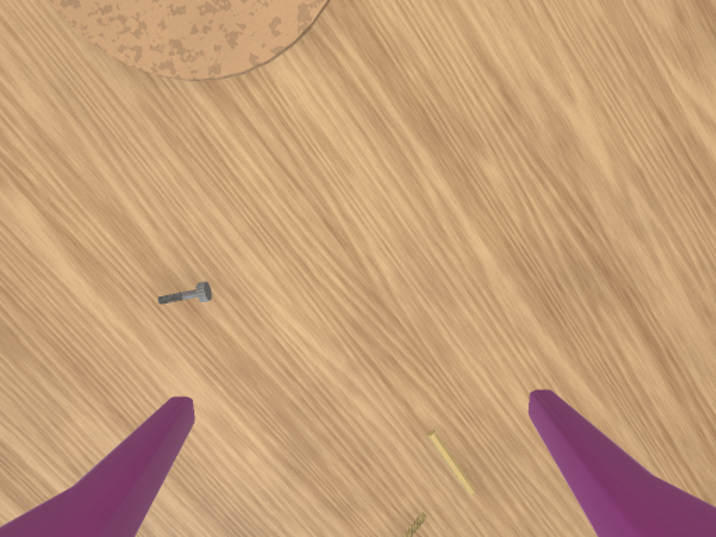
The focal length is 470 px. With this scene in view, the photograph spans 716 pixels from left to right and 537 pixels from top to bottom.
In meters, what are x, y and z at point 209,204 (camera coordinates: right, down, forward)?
(-0.053, -0.023, 0.167)

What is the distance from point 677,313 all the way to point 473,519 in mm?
116

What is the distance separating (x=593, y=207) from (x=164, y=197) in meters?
0.153

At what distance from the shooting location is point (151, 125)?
0.161 m

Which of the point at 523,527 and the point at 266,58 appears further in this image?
the point at 523,527

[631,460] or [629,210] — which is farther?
[629,210]

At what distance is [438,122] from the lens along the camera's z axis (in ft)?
0.530

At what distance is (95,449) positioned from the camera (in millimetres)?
189

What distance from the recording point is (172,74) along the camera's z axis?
0.503 ft

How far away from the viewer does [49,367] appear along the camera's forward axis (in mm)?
181

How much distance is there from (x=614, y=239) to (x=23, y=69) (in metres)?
0.212

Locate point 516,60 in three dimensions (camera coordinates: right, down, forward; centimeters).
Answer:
(5.3, -6.9, 15.7)

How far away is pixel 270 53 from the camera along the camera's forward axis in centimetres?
15.2

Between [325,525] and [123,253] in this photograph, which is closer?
[123,253]

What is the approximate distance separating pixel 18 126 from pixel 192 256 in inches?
2.80

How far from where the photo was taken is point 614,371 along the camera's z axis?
0.184 m

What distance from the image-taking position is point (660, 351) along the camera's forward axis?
0.182m
